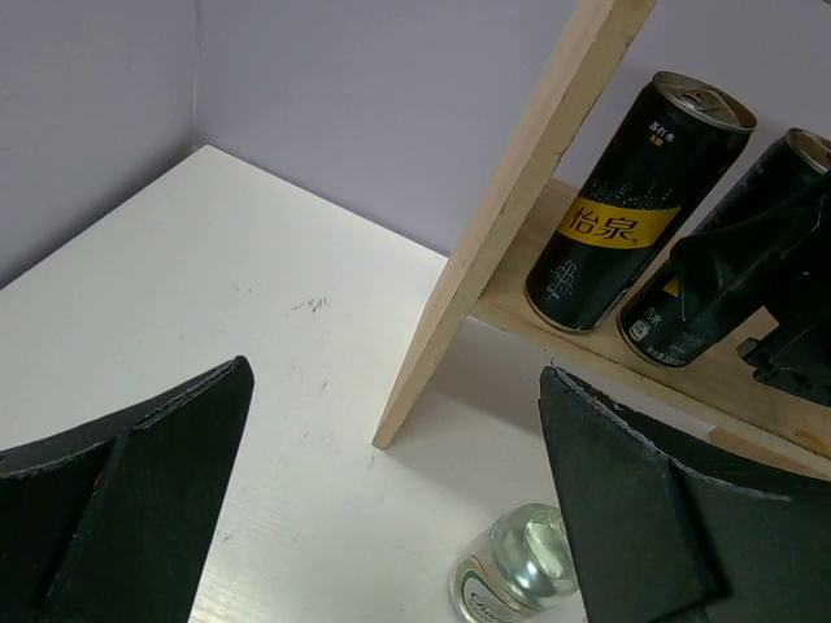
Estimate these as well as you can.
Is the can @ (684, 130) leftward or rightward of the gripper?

right

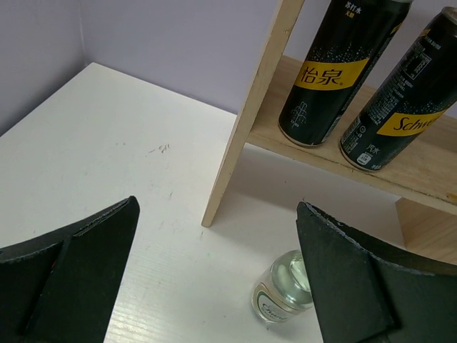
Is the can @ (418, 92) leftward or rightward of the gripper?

right

